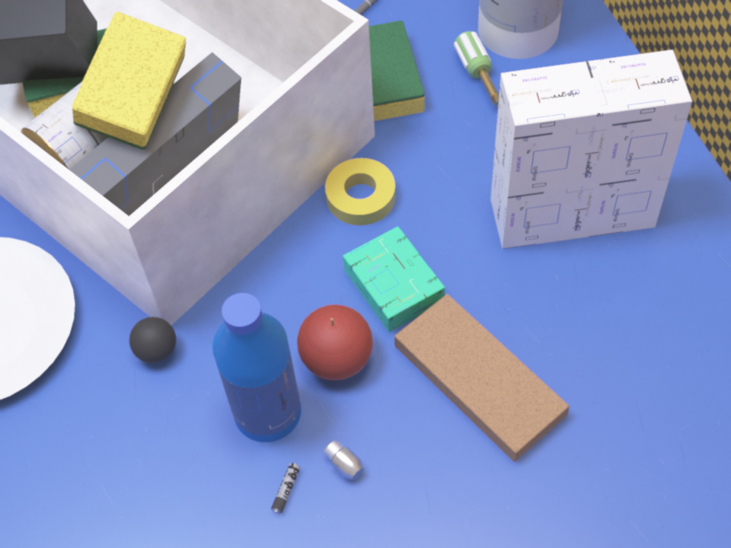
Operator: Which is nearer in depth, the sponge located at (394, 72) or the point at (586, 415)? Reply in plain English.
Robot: Between the point at (586, 415) and the sponge located at (394, 72), the nearer to the camera turns out to be the point at (586, 415).
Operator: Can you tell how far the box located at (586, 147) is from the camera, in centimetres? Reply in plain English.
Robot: The distance from the camera to the box located at (586, 147) is 103.1 cm.
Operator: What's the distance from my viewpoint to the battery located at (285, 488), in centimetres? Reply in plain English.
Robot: Measured from the camera, the battery located at (285, 488) is 102.0 cm away.
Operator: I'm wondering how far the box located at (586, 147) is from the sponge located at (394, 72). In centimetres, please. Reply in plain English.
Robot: A straight line from the sponge located at (394, 72) to the box located at (586, 147) would be 28.1 cm long.
